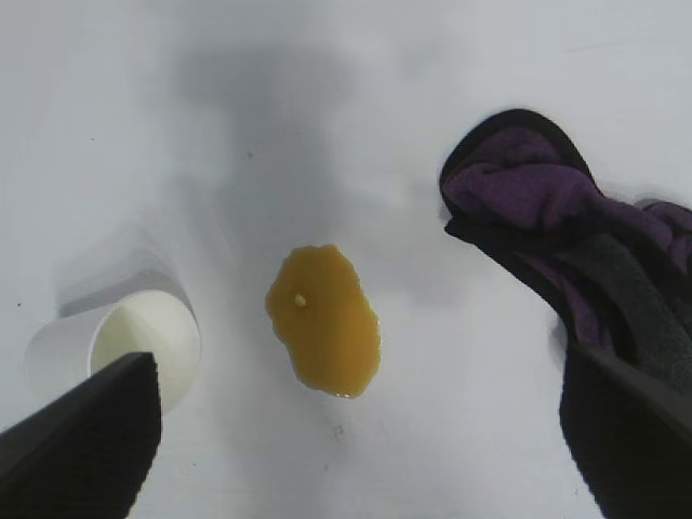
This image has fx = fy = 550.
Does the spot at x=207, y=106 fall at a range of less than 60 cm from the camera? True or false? true
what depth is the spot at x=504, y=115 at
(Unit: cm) about 25.1 cm
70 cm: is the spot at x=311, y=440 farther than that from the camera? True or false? false
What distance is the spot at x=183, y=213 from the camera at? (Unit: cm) about 32.2 cm
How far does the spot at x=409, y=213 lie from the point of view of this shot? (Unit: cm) about 27.3 cm
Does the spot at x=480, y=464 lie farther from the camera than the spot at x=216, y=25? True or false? false
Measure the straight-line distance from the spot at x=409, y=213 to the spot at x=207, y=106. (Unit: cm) about 13.3 cm
